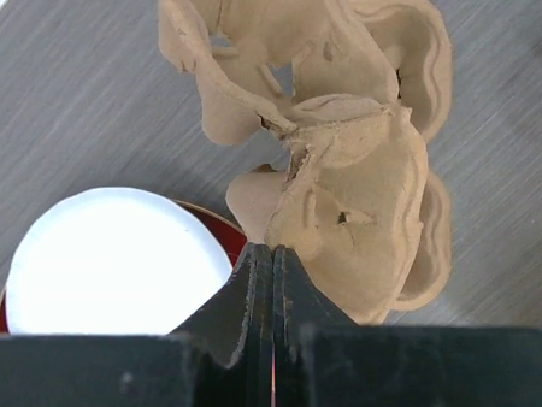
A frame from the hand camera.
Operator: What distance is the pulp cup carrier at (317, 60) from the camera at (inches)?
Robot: about 8.5 inches
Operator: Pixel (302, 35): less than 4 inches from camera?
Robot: nope
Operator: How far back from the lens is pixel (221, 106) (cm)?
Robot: about 16.2 centimeters
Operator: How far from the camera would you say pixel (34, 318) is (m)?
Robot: about 0.408 meters
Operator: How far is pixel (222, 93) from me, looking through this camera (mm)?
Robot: about 153 millimeters
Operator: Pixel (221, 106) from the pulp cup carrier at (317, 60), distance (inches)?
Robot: about 2.9 inches
